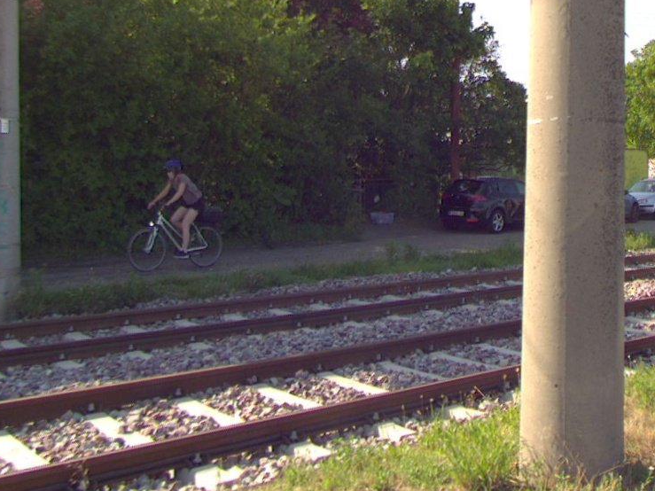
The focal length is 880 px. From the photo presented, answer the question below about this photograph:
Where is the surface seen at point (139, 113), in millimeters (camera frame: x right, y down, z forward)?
(-3522, -2403, 16699)

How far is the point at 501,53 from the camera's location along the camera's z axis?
2928 centimetres

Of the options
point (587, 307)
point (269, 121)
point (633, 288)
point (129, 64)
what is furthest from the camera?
point (269, 121)

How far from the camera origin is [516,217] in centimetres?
2345

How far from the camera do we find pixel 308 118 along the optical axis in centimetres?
2200

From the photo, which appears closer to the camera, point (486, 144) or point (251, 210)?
point (251, 210)

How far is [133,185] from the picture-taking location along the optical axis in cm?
1810

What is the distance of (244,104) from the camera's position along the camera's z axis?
62.5 feet

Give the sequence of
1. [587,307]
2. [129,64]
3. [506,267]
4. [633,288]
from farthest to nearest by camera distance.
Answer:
[129,64] → [506,267] → [633,288] → [587,307]

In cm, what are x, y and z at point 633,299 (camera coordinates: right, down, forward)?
(386, 65, 1092)

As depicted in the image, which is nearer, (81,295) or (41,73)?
(81,295)

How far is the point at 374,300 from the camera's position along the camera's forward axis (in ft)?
39.4

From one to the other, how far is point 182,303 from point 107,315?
1.53 meters

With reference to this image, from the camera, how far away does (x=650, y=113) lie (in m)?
56.0

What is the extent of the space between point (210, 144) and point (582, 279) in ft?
30.6

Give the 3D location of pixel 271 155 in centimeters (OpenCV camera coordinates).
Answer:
(-131, -209, 2107)

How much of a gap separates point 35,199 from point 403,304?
8.91 metres

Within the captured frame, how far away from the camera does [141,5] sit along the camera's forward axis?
17.9 metres

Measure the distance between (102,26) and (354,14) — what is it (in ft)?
43.8

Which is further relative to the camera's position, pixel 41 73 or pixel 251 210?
pixel 251 210

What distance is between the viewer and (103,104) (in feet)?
54.8

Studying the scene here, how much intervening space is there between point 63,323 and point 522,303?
18.0 ft

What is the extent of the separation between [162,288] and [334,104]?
11.4 metres
